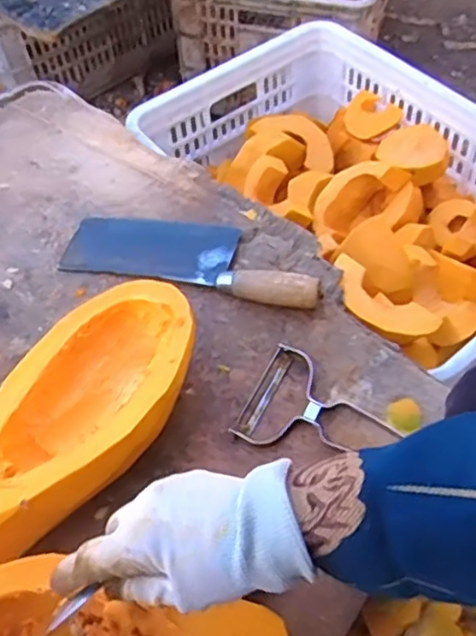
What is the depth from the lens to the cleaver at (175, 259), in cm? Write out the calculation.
Opposite edges: (69, 240), (320, 283)
Real size parallel to the image plane ≈ 24.8 cm
Size in the image = √((320 − 69)² + (283 − 240)²) = 255 px
Focal length ≈ 670 px
Depth = focal length × real size / size in the image = 670 × 24.8 / 255 = 65.2 cm
